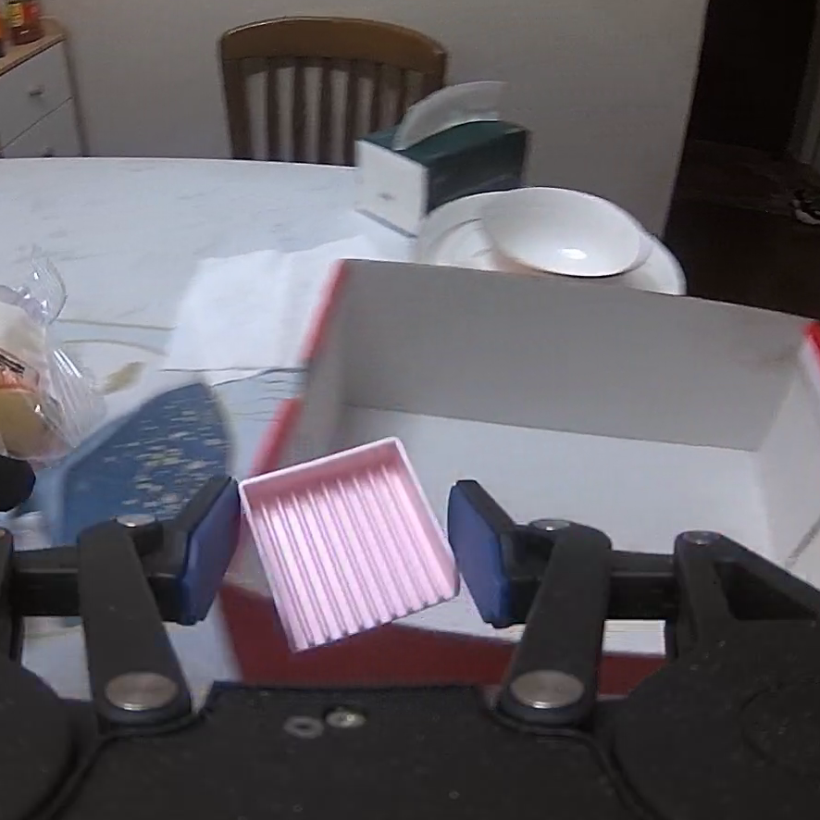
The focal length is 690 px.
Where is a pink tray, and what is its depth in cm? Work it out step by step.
Position in the image: (354, 549)
Endpoints: (265, 569), (431, 511)
Size in the image = √((431 - 265)² + (569 - 511)²) = 176 px
Physical size ≈ 3.9 cm
Distance = focal length × physical size / size in the image = 690 × 3.9 / 176 = 15.3 cm
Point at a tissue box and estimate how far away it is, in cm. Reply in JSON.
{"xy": [478, 156], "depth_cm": 59.4}
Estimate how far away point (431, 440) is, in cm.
41.1
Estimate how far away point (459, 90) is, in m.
0.591
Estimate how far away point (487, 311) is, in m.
0.375
